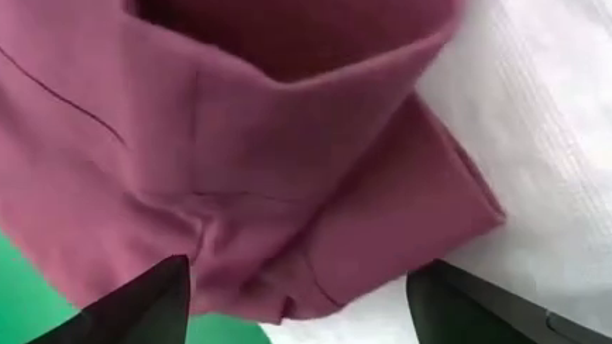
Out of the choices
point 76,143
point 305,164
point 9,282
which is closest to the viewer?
point 305,164

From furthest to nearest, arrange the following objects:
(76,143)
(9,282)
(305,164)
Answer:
(9,282) > (76,143) > (305,164)

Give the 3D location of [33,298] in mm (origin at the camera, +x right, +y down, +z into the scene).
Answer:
(-126, 58, 197)

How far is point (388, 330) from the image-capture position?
0.129 metres

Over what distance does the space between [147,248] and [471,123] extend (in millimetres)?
82

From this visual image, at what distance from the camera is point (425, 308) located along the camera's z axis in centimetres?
9.9

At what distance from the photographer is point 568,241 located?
0.095m

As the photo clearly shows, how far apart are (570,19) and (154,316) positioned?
9.3 centimetres

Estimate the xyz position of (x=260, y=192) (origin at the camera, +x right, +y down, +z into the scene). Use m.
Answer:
(-0.009, 0.004, 0.089)

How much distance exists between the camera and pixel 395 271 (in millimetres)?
99

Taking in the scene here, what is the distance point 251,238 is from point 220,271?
0.042 ft

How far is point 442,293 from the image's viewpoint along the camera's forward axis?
9.2 cm

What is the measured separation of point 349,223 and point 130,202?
5.4 centimetres

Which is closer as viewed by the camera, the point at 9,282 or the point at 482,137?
the point at 482,137

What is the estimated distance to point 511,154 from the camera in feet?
0.317

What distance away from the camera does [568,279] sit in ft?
0.316

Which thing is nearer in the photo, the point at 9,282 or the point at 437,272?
the point at 437,272

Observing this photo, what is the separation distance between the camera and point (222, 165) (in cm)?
8.1

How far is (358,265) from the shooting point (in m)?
0.101

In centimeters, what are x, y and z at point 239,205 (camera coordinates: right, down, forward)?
(-1.4, 0.7, 9.2)

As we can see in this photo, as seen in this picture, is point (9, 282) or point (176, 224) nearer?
point (176, 224)

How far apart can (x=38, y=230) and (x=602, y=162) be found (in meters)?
0.140
